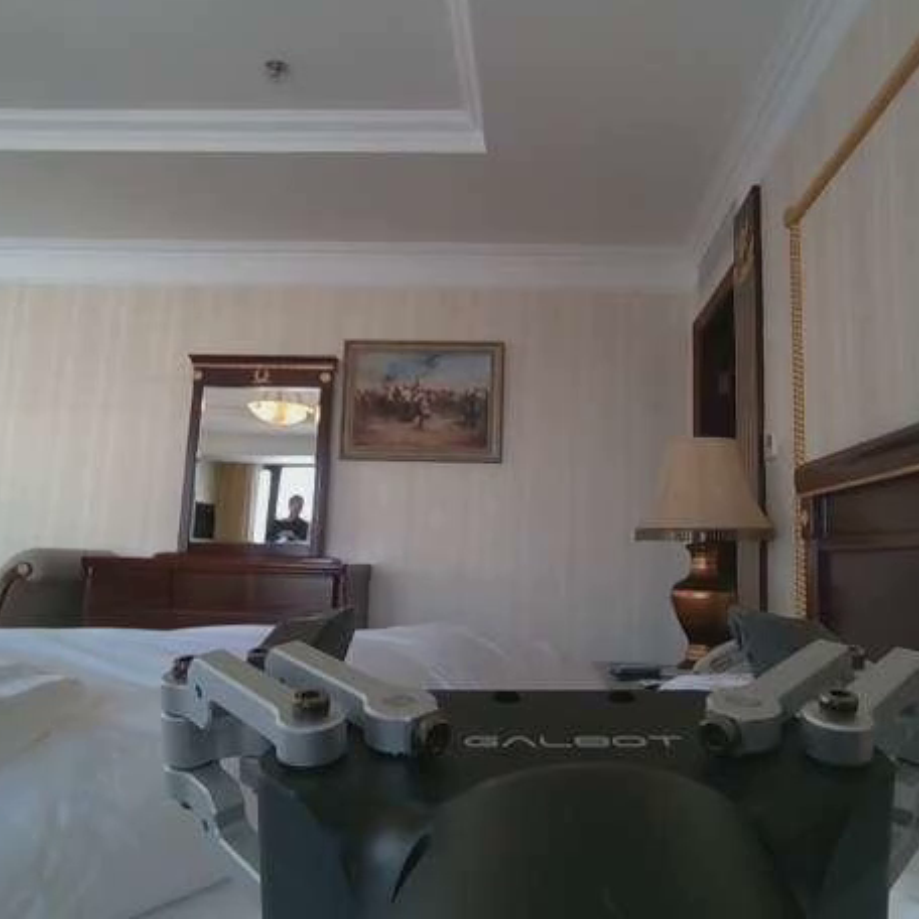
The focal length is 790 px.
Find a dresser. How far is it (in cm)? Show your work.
Position in the image: (164, 591)
Edges: (85, 590), (367, 590)
Size in the image = 367 - 85 = 282 px
Actual size ≈ 120.6 cm
Depth = focal length × actual size / size in the image = 790 × 120.6 / 282 = 337.9 cm
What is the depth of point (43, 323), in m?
4.08
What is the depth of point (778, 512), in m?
2.46
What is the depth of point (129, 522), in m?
3.91
